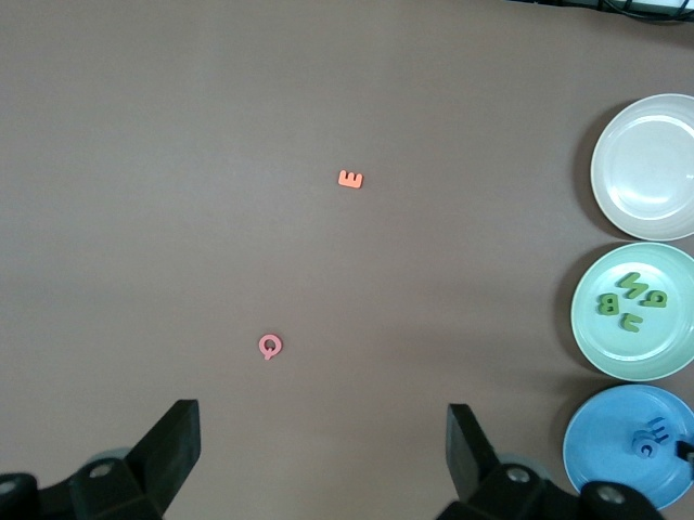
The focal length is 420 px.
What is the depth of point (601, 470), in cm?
62.0
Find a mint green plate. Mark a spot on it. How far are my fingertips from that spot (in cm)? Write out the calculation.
Where the fingertips would meet: at (323, 423), depth ~ 16.4 cm
Mint green plate: at (632, 306), depth ~ 60.3 cm
Forward = object depth - fingertip depth = 60.3 - 16.4 = 43.9 cm
Right of the fingertips ~ 41.9 cm
Down from the fingertips ~ -0.2 cm
Total distance = sqrt(forward**2 + right**2 + down**2) = sqrt(43.9**2 + 41.9**2 + (-0.2)**2) = 60.7 cm
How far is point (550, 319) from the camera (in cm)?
61.5
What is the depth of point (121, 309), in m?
0.63
